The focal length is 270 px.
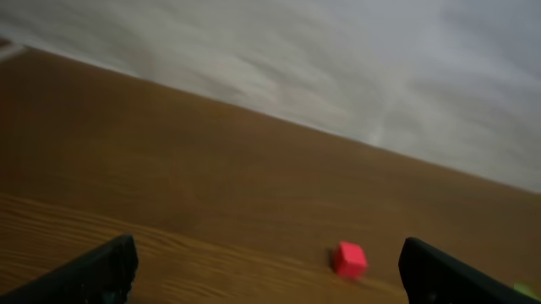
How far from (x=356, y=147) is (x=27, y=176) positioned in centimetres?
57.4

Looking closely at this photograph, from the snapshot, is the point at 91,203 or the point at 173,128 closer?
the point at 91,203

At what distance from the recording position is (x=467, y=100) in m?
0.59

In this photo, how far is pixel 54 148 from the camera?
35.4 centimetres

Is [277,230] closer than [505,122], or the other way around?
[277,230]

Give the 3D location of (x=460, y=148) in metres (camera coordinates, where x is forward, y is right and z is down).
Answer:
(0.651, 0.467, -0.011)

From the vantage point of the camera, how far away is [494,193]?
2.047 ft

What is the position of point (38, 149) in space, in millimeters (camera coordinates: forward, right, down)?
(345, -289, -5)

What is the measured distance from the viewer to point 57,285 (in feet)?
0.22

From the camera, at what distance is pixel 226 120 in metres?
0.56

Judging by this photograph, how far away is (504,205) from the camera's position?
1.922 feet

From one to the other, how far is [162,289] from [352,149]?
48.4cm

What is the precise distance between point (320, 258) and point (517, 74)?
586 mm

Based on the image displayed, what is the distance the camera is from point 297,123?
2.109 feet

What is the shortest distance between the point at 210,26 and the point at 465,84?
547 millimetres

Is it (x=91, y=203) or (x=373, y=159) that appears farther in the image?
(x=373, y=159)

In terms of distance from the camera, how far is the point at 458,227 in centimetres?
46.5

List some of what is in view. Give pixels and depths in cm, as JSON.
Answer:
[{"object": "pink cube", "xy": [349, 259], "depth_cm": 30.3}]
